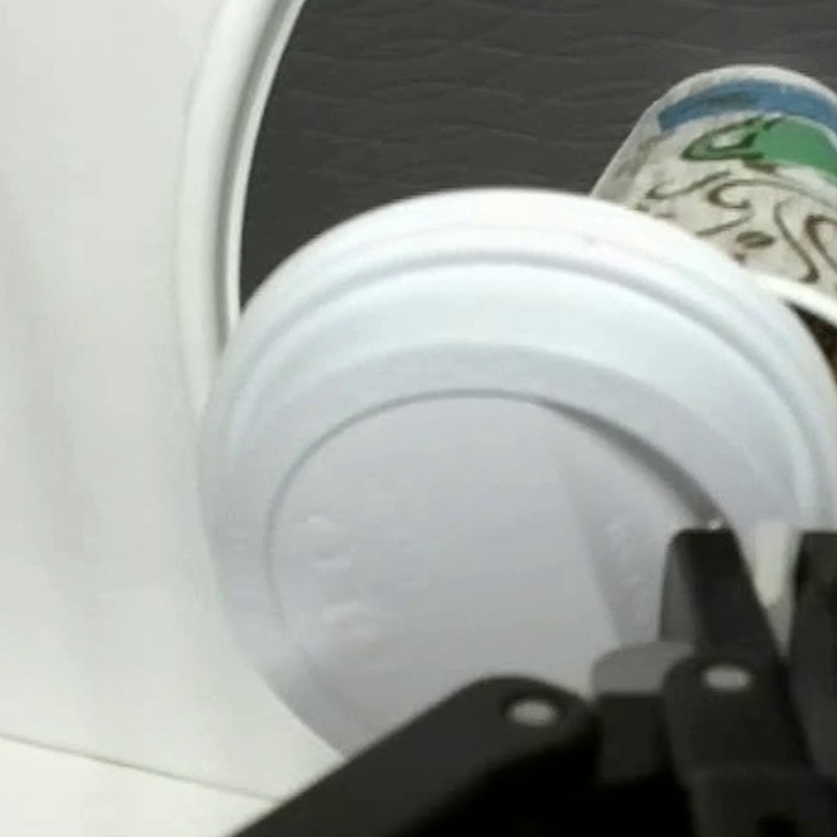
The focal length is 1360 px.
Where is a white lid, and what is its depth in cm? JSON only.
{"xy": [521, 391], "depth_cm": 15.9}
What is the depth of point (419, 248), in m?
0.16
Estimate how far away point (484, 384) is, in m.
0.16
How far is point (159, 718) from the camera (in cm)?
51.4
